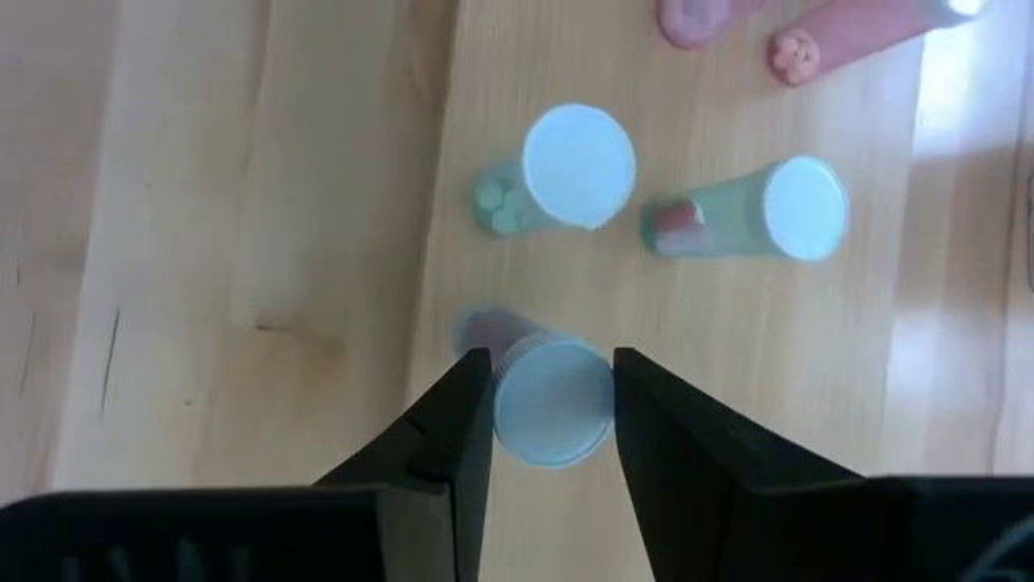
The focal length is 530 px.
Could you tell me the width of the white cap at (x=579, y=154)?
Just about 26mm.
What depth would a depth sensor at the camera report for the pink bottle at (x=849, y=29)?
The depth is 172mm.
